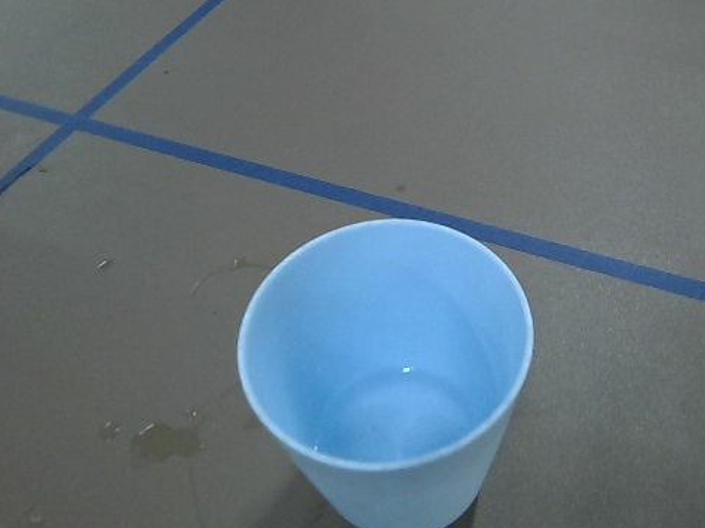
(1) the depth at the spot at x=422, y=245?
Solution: 20.6 centimetres
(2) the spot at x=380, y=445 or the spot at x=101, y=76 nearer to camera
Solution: the spot at x=380, y=445
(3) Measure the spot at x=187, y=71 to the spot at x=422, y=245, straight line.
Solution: 26.1 centimetres
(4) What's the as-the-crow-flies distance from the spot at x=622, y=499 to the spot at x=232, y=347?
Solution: 15.6 centimetres
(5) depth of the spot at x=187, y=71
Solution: 41.1 centimetres
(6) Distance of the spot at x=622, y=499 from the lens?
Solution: 22.4 centimetres
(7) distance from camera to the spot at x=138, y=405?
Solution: 26.9 centimetres
